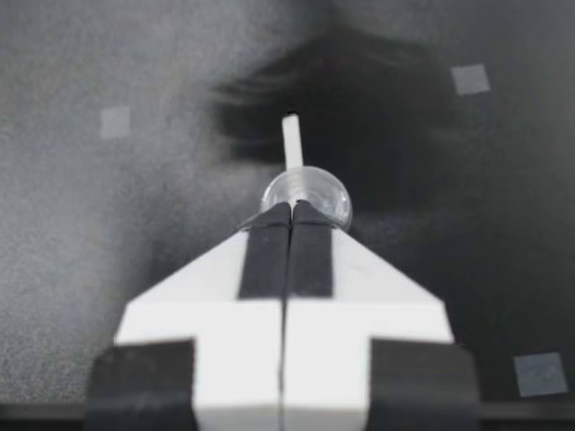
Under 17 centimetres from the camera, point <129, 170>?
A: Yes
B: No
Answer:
B
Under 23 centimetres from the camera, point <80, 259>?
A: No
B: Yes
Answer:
A
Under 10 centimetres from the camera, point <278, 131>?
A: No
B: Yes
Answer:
A
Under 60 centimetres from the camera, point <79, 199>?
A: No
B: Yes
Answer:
B
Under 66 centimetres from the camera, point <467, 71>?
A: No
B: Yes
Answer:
B
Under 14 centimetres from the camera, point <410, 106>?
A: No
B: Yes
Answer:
A
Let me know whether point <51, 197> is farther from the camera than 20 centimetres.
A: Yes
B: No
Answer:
A
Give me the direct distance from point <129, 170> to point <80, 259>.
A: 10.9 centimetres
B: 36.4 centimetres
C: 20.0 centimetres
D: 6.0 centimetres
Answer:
D
